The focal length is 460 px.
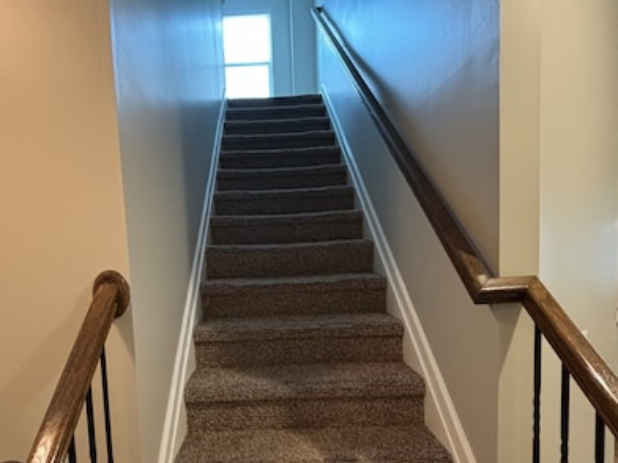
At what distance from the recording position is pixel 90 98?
48.4 inches

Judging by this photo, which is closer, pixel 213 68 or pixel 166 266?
pixel 166 266

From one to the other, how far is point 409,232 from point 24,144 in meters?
1.44

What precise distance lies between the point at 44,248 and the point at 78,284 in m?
0.13

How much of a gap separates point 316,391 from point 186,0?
6.58 ft

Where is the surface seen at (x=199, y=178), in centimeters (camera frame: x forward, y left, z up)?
(251, 61, 28)

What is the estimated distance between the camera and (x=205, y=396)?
65.0 inches

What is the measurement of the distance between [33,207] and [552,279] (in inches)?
60.4

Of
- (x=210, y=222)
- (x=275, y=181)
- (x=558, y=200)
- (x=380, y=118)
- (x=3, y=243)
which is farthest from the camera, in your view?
(x=275, y=181)

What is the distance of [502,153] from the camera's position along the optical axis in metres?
1.34

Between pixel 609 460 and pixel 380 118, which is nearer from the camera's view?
pixel 609 460

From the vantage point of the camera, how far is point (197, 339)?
6.23 feet

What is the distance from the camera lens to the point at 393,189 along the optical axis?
7.27ft

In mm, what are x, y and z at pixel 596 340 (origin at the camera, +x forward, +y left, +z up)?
(1645, -973, -384)

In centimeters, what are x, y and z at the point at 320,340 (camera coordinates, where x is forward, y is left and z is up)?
(196, -4, -48)

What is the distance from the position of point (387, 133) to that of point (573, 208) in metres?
0.82

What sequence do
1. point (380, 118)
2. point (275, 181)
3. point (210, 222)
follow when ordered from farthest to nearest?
point (275, 181) > point (210, 222) > point (380, 118)

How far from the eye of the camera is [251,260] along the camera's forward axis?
243cm

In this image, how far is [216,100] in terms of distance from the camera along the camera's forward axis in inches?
138

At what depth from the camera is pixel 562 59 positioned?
151 cm

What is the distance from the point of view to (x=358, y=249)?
2.49 m

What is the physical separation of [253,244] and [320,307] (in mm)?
648

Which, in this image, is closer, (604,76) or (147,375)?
(147,375)
